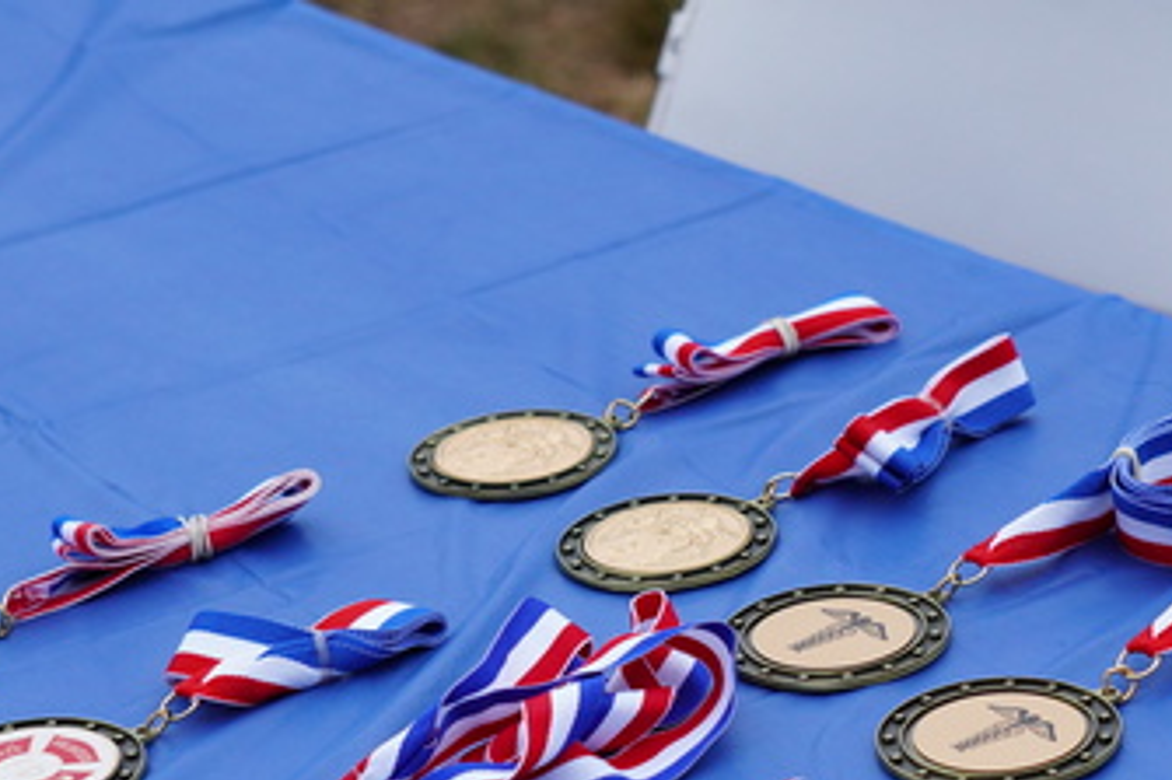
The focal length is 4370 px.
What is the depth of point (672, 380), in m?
1.31
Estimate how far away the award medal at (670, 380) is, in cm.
132.0
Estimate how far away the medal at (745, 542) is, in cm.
125.3
